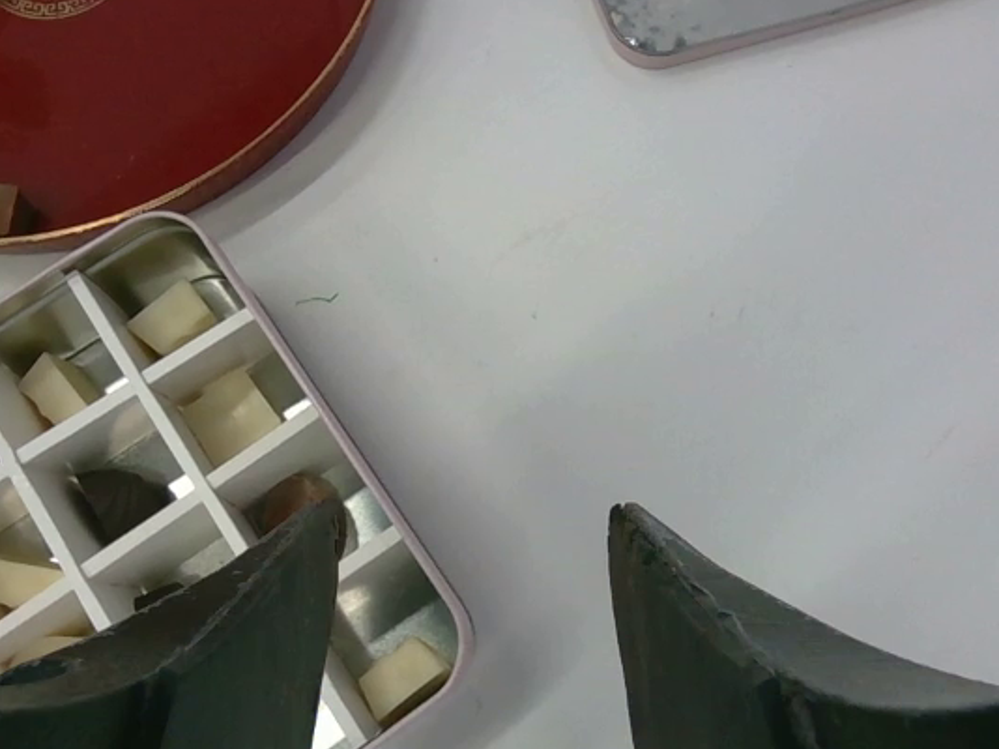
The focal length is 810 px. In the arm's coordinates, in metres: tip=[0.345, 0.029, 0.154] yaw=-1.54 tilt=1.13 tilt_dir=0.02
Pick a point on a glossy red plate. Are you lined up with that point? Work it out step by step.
Glossy red plate: at (111, 92)
Spot straight below the gripper: (469, 572)
Offset right in the picture ≈ -0.148 m
Offset up in the picture ≈ 0.195 m
Picture right, in the arm's axes = (cos(yaw), sin(yaw)) = (cos(-1.54), sin(-1.54)) = (0.031, -1.000)
Picture up, in the arm's axes = (-sin(yaw), cos(yaw)) = (1.000, 0.031)
Move = offset right × picture right + offset up × picture up = -0.148 × (0.031, -1.000) + 0.195 × (1.000, 0.031) = (0.190, 0.154) m
New position = tip + move = (0.345, 0.029) + (0.190, 0.154) = (0.535, 0.183) m
Distance to move = √(0.190² + 0.154²) = 0.245 m
Lined up (within 0.02 m)? 0.245 ≥ 0.02, so no
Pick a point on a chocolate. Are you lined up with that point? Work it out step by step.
Chocolate: at (122, 499)
Spot straight below the gripper: (469, 572)
Offset right in the picture ≈ -0.117 m
Offset up in the picture ≈ 0.023 m
Picture right, in the arm's axes = (cos(yaw), sin(yaw)) = (cos(-1.54), sin(-1.54)) = (0.031, -1.000)
Picture up, in the arm's axes = (-sin(yaw), cos(yaw)) = (1.000, 0.031)
Move = offset right × picture right + offset up × picture up = -0.117 × (0.031, -1.000) + 0.023 × (1.000, 0.031) = (0.019, 0.118) m
New position = tip + move = (0.345, 0.029) + (0.019, 0.118) = (0.364, 0.147) m
Distance to move = √(0.019² + 0.118²) = 0.120 m
Lined up (within 0.02 m)? 0.120 ≥ 0.02, so no
